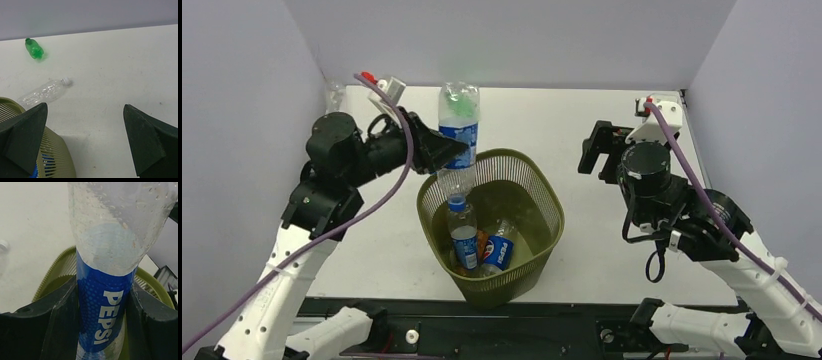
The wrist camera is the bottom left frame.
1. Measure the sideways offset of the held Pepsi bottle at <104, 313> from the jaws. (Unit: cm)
right: 0.2
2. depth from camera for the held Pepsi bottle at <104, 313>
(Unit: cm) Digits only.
11.3
